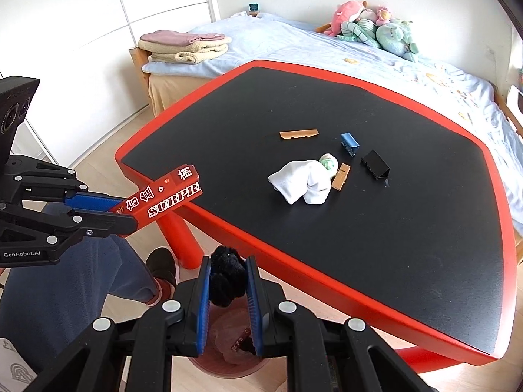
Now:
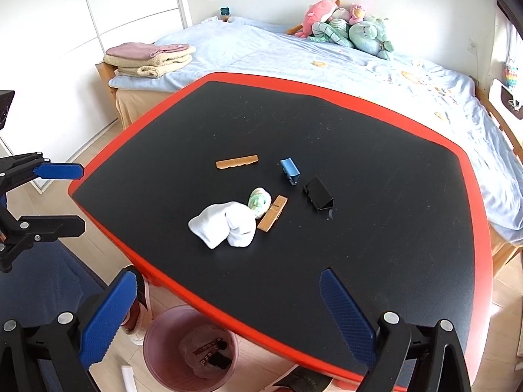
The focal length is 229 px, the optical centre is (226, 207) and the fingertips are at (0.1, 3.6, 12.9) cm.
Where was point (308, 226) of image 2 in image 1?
[369, 190]
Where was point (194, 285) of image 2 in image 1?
[273, 239]
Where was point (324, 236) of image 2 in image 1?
[383, 200]
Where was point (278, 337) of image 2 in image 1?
[358, 287]
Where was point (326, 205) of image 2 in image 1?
[383, 174]
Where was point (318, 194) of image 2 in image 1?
[376, 164]
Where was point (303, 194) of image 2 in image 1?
[361, 165]
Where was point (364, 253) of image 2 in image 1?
[416, 218]
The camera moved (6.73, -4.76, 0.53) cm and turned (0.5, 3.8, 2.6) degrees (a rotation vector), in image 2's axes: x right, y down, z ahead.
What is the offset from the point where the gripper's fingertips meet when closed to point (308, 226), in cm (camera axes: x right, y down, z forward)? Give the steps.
Match in image 1: (369, 190)
Lens distortion: too large to triangulate
Depth by eye ≈ 24.9 cm
Right of the camera ≈ 9.3 cm
Down from the camera ≈ 2.1 cm
From the fingertips = (right, down, depth) - fingertips = (9.3, 2.1, 24.9) - (0.1, 3.6, 12.9) = (9.2, -1.5, 12.0) cm
Between the fingers? no
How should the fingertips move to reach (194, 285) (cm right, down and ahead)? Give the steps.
Match in image 1: (273, 239)
Lens distortion: small
Without the rotation = (273, 239) rotated by (-0.5, -3.8, -2.6) degrees = (259, 239)
Shift in x = 259 - 194 = 65 px
Pixels from centre = 259 - 226 = 33 px
Depth = (focal length × move right - pixels from centre × move ahead) / shift = (229 × 6.73 - 33 × 0.53) / 65 = (1541.17 - 17.49) / 65 = 1523.68 / 65 = 23.4 cm
Right of the camera ≈ -3.5 cm
Down from the camera ≈ 8.3 cm
From the fingertips = (right, down, depth) - fingertips = (-3.5, 8.3, 23.4) - (0.1, 3.6, 12.9) = (-3.6, 4.7, 10.5) cm
Between the fingers? no
